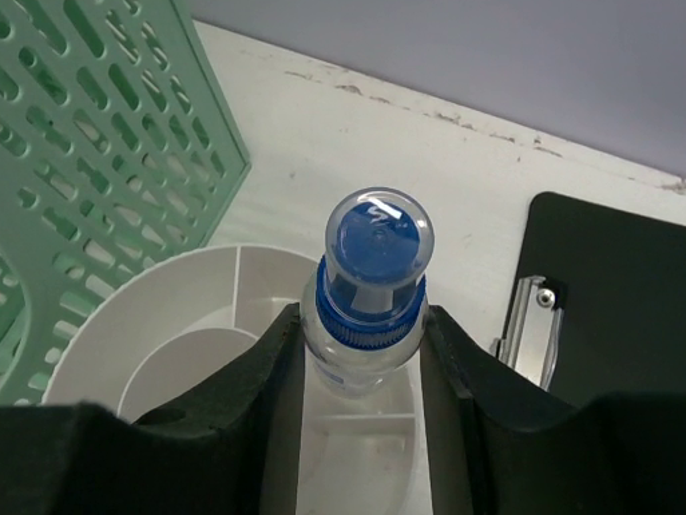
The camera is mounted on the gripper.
(1) I'm trying to figure out if the white divided cup seen at [175, 304] or the blue-capped tube seen at [373, 264] is closer to the camera. Which?
[1] the white divided cup
[2] the blue-capped tube
Solution: [2]
(2) what depth is the point at [318, 146] at
[1] 36.0 centimetres
[2] 54.3 centimetres
Solution: [1]
(3) Find out if the point at [341, 197] is farther than 14 centimetres from the camera
[1] No
[2] Yes
Solution: [2]
(4) Estimate depth: the point at [314, 486].
[1] 25.9 centimetres
[2] 50.2 centimetres
Solution: [1]
(5) Can you measure the blue-capped tube seen at [373, 264] to the white divided cup seen at [175, 304]?
[1] 28.9 centimetres
[2] 16.1 centimetres
[3] 51.7 centimetres
[4] 9.0 centimetres
Solution: [2]
(6) What's the straight distance from the point at [483, 70] over to the point at [318, 146]?
[1] 11.9 centimetres
[2] 16.8 centimetres
[3] 6.0 centimetres
[4] 8.5 centimetres
Solution: [1]
(7) What's the depth to the point at [483, 70]?
[1] 21.8 centimetres
[2] 33.0 centimetres
[3] 49.9 centimetres
[4] 14.4 centimetres
Solution: [2]
